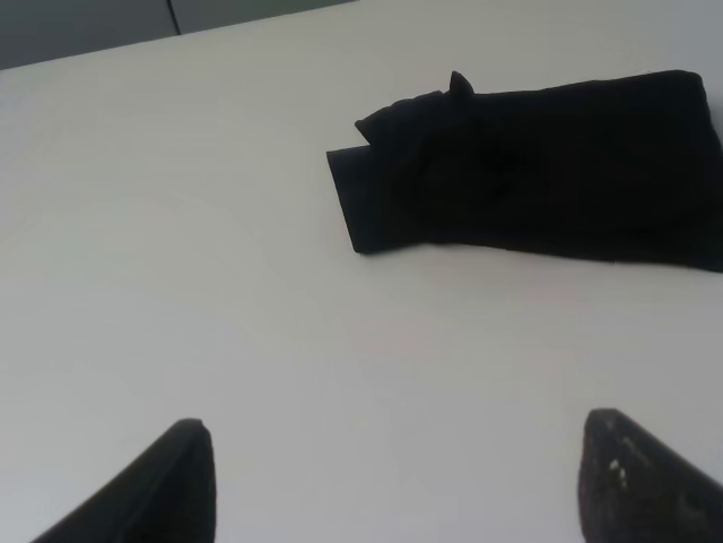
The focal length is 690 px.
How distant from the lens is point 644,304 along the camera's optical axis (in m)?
0.446

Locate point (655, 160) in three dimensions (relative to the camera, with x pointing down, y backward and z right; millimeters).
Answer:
(-74, -479, 204)

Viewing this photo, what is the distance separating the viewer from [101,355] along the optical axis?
44.1cm

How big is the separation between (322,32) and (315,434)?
1.331 ft

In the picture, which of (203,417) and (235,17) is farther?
(235,17)

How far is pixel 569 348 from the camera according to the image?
428 mm

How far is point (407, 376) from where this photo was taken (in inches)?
16.57

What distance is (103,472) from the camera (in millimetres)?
392

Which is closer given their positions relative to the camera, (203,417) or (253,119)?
(203,417)

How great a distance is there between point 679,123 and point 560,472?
0.885 feet

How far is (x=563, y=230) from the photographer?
47.1 centimetres

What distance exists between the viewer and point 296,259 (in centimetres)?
48.2

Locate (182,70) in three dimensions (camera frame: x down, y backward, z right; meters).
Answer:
(-0.178, -0.625, -0.161)

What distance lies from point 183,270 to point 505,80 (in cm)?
31.6

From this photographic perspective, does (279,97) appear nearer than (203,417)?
No

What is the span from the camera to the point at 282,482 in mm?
383

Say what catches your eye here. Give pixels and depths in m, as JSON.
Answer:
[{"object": "clothes", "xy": [530, 170], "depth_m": 0.487}]

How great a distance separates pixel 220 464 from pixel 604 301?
260 mm
